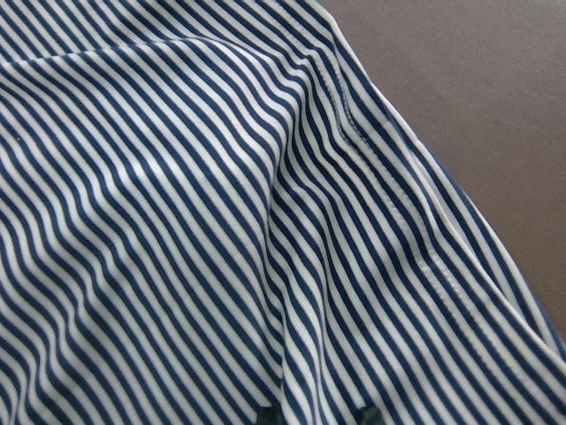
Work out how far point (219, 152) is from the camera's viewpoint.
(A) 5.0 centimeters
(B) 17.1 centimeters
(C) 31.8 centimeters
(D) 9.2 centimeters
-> (B) 17.1 centimeters
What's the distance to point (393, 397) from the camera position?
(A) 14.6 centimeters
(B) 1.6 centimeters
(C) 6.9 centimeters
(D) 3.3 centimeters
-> (A) 14.6 centimeters
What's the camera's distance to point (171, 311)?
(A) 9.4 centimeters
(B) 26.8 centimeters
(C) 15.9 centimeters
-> (C) 15.9 centimeters
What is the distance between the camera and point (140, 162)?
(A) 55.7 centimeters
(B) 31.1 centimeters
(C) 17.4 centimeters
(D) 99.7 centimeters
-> (C) 17.4 centimeters
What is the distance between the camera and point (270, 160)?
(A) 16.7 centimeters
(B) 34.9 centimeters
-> (A) 16.7 centimeters
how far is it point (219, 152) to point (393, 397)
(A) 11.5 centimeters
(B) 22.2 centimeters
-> (A) 11.5 centimeters
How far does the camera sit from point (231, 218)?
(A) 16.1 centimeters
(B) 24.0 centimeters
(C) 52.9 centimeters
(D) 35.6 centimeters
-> (A) 16.1 centimeters
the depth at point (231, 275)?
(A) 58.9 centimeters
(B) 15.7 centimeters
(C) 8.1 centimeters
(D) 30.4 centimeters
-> (B) 15.7 centimeters
